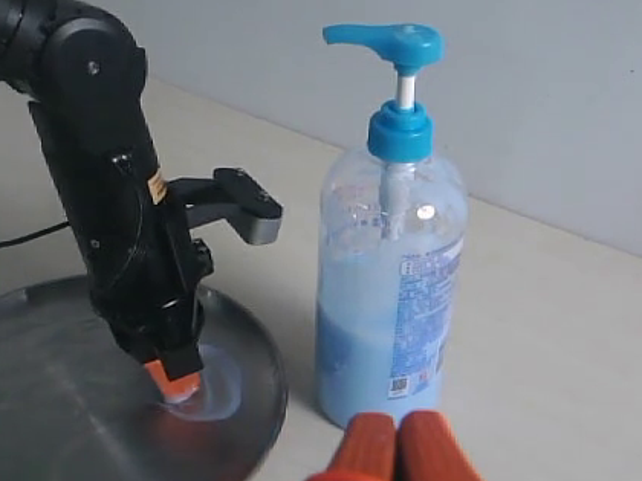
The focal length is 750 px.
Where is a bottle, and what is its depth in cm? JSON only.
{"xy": [395, 199], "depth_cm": 40.9}
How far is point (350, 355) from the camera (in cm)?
46.2
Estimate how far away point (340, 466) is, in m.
0.10
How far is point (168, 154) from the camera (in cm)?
76.8
